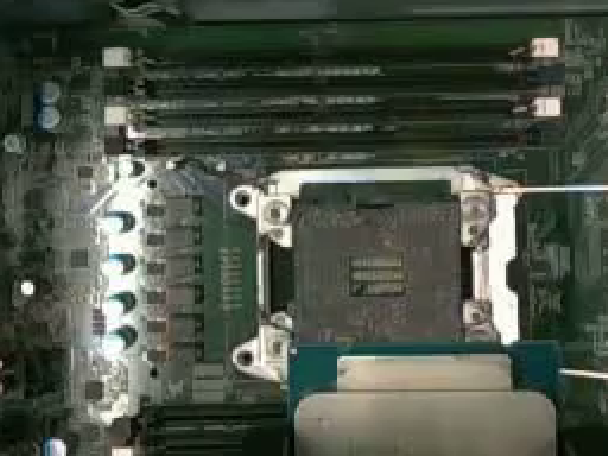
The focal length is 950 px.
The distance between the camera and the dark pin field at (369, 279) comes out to 333 mm.
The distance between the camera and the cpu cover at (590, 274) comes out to 333 mm.
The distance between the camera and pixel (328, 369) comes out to 160 mm.
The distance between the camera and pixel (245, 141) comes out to 337 mm.
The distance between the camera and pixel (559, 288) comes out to 334 mm.
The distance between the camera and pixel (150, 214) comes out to 341 mm.
